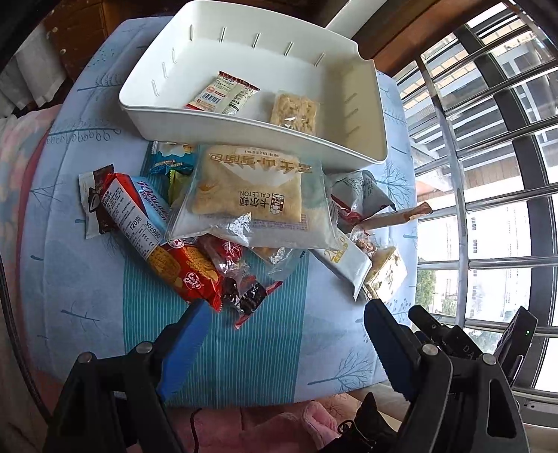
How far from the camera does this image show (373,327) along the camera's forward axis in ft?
0.30

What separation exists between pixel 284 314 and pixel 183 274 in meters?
0.15

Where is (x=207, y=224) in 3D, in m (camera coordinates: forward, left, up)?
(0.206, 0.066, 0.002)

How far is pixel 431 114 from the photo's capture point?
0.39 m

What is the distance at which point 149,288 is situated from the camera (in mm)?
240

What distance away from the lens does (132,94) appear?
197mm

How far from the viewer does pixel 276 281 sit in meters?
0.29

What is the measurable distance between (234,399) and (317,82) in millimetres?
526

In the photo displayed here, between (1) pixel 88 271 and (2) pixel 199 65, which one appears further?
(2) pixel 199 65

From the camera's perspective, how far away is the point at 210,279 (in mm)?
208

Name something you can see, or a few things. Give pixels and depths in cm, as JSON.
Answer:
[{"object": "puffed-rice bar", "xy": [296, 111], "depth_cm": 32.6}, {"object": "tabletop", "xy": [100, 279], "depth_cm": 21.7}, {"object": "red-and-white wrapper", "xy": [223, 92], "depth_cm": 29.7}, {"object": "red biscuit pack", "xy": [186, 268], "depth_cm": 20.2}, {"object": "white sachet", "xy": [346, 261], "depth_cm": 26.3}, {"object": "white bin", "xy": [144, 100], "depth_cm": 23.8}]

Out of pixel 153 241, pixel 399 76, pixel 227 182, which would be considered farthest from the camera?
pixel 399 76

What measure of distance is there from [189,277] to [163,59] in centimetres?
31.0

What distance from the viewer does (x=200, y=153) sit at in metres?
0.26

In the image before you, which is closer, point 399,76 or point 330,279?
point 330,279

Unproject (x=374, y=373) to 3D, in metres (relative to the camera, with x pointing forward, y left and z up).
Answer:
(0.322, -0.171, -0.260)

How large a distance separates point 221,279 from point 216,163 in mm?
126

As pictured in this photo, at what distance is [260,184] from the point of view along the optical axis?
23.0cm
